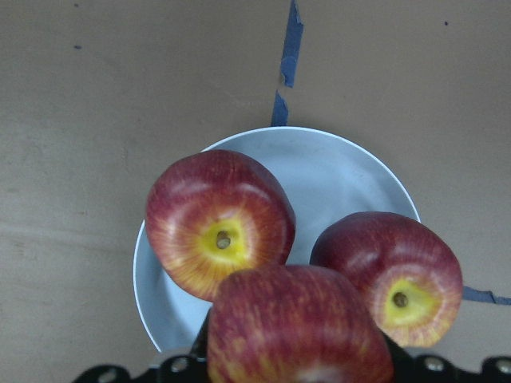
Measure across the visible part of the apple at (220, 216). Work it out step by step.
Actual size ≈ 6.8 cm
Opposite edges: (154, 251), (281, 186)
Apparent size = √((281 - 154)² + (251 - 186)²) = 143 px
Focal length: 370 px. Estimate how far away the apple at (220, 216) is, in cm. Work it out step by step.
Distance from the camera = focal length × actual size / apparent size = 370 × 6.8 / 143 = 17.6 cm
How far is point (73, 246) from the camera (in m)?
0.241
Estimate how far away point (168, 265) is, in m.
0.175
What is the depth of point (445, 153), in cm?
24.5
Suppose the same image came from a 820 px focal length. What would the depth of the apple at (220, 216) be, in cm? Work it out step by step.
Distance from the camera = focal length × actual size / apparent size = 820 × 6.8 / 143 = 39.0 cm
